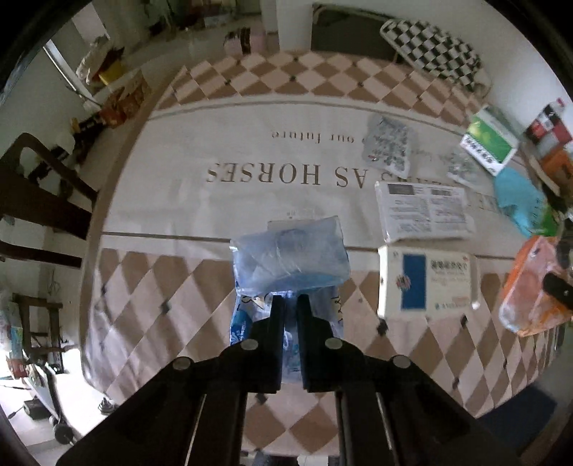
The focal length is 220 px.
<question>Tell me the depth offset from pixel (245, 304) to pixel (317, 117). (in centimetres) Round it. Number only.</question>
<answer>16</answer>
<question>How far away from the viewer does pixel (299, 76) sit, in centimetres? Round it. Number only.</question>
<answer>33</answer>
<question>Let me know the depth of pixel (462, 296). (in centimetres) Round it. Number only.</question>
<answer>21</answer>
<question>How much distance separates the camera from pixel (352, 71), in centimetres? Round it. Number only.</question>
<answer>33</answer>
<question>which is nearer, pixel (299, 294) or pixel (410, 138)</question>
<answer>pixel (299, 294)</answer>
